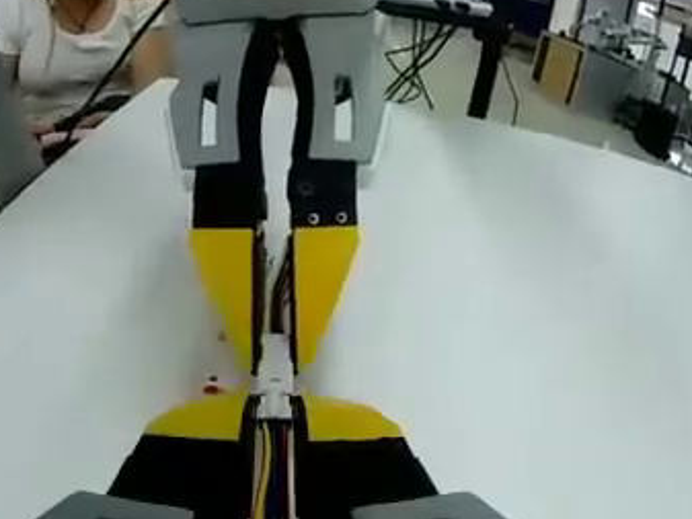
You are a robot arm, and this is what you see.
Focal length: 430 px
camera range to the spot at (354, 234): 13.8 cm
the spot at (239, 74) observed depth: 14.1 cm
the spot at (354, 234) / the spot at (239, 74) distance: 7.0 cm
